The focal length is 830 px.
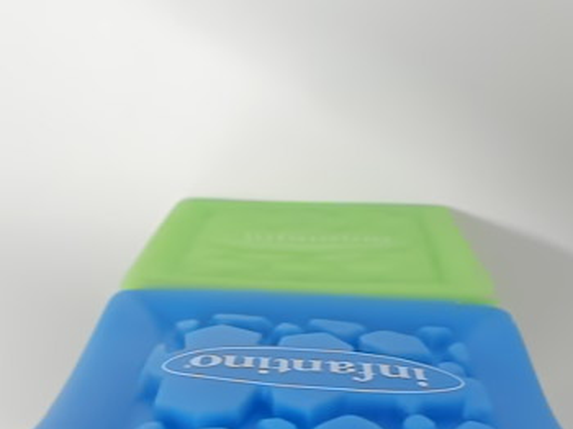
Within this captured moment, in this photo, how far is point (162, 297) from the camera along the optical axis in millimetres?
109

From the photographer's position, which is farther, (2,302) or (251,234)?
(2,302)

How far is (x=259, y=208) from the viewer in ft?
0.513

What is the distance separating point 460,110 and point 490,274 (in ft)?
0.110

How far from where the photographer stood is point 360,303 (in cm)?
11.0

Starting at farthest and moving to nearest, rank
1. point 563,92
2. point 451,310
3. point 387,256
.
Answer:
point 563,92 → point 387,256 → point 451,310

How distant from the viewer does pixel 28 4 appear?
0.512 ft

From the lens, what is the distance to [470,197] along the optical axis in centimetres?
16.1

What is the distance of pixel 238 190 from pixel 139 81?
2.7cm

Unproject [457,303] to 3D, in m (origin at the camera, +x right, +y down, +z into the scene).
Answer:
(0.023, 0.012, 0.111)

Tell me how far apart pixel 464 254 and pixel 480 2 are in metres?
0.048

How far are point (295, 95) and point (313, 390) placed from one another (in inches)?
3.23

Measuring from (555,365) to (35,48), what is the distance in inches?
4.72

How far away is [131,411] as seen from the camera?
0.084m

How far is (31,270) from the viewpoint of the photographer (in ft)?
0.551

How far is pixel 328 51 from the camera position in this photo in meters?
0.156

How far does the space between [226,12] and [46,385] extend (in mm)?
85

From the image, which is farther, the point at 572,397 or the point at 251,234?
the point at 572,397

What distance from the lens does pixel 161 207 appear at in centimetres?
16.4

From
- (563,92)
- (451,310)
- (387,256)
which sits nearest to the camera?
(451,310)

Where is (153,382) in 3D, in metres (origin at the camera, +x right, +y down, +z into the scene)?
(-0.014, 0.018, 0.089)

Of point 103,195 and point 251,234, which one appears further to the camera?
point 103,195

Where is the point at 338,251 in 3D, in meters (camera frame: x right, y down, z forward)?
(0.008, 0.006, 0.134)
